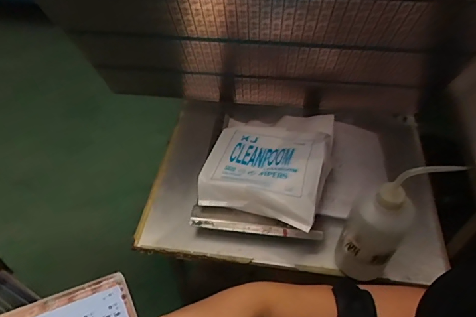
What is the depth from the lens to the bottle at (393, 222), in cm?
50.6
